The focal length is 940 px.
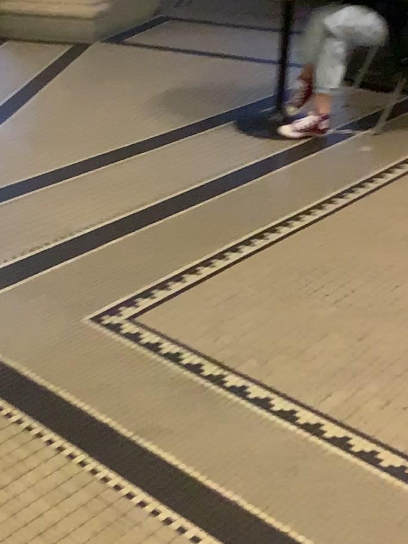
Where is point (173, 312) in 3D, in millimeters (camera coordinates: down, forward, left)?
(125, 2990, 96)

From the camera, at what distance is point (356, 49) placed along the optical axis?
14.5ft

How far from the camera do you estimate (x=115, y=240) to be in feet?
11.3

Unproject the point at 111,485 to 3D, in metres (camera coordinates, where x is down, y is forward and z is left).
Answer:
(0.50, 2.24, 0.22)

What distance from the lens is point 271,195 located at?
3871 mm

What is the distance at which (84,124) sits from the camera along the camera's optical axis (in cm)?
458

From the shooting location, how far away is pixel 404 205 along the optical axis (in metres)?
3.84

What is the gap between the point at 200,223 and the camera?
3611 millimetres

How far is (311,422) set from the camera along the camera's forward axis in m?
2.51

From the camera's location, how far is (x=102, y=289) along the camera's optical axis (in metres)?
3.09

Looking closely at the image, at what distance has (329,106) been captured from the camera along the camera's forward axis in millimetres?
4734

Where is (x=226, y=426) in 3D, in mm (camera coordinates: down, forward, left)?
(399, 2470, -58)
